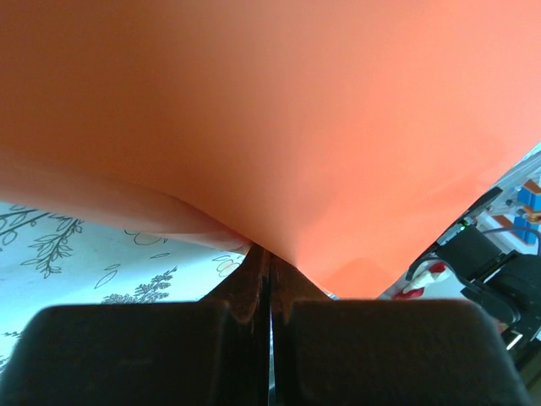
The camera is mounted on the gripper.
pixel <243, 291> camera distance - 0.086 m
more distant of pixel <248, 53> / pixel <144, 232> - pixel <144, 232>
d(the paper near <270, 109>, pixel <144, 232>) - 0.051 m
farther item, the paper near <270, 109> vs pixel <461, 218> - pixel <461, 218>
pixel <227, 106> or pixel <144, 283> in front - pixel <227, 106>
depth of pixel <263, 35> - 0.071 m
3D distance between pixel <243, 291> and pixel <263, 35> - 0.061 m
